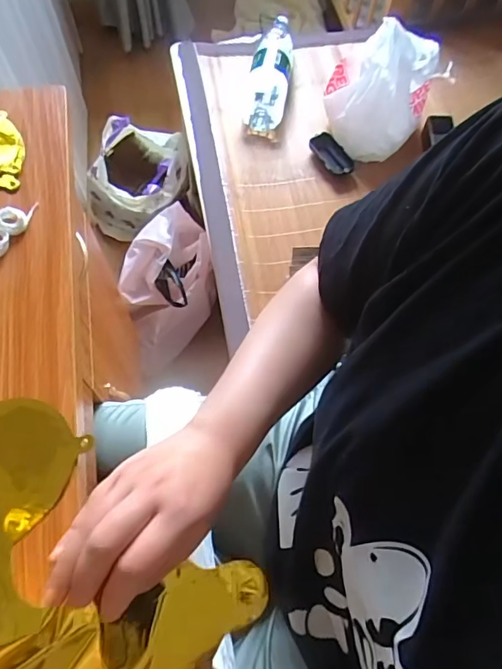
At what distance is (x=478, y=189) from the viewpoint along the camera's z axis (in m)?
0.263

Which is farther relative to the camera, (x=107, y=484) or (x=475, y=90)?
(x=475, y=90)

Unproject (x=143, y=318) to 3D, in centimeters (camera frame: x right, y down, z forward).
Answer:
(-25.5, -3.8, 114.3)

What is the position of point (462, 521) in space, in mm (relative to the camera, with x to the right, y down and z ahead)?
(109, 96, 249)

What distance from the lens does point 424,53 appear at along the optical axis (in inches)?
35.49

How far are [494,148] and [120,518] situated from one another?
295 millimetres

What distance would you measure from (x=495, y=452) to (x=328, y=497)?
0.146 metres

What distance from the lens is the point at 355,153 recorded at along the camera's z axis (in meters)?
0.971

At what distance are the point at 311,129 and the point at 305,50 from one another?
220 millimetres

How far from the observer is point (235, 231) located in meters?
0.903

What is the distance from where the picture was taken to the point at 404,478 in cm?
28.3

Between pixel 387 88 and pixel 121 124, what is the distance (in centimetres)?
64.1

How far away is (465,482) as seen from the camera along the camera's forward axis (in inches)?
9.75

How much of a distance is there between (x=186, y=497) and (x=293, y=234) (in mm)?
691

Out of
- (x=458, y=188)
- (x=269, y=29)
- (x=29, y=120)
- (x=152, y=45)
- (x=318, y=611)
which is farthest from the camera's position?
(x=152, y=45)

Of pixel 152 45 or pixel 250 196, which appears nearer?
pixel 250 196

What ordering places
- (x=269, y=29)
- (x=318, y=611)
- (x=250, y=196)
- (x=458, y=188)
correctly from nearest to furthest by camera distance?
(x=458, y=188) → (x=318, y=611) → (x=250, y=196) → (x=269, y=29)

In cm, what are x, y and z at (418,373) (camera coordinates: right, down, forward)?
(9.7, 2.2, 27.9)

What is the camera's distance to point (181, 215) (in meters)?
1.126

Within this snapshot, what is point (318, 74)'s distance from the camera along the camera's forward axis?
1.095 metres

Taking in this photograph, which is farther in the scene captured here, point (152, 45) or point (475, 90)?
point (152, 45)

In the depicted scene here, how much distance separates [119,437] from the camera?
60.5 cm

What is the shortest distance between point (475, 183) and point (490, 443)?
0.139 metres
